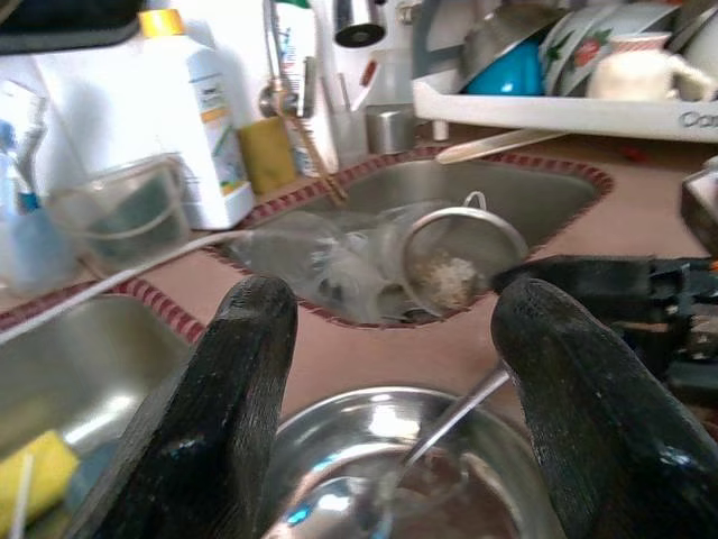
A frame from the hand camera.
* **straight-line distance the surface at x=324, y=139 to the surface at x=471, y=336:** 42.2 centimetres.
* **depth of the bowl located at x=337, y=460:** 23.2 centimetres.
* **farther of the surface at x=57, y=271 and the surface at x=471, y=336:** The surface at x=57, y=271.
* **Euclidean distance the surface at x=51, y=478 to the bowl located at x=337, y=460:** 34.5 centimetres.
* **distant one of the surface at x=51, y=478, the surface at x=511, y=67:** The surface at x=511, y=67.
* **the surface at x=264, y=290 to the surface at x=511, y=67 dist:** 69.6 centimetres.
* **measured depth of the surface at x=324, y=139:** 64.1 centimetres.
